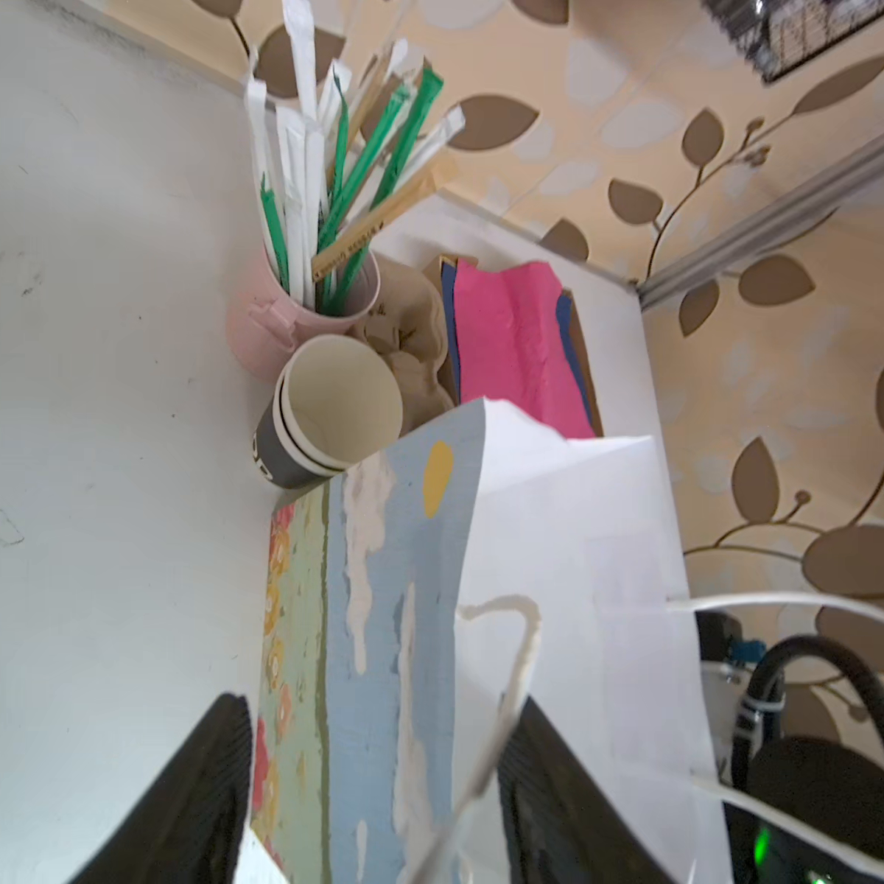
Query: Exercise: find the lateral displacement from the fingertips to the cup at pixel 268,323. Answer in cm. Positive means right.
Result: -8.0
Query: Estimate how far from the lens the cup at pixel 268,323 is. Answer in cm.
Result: 36.7
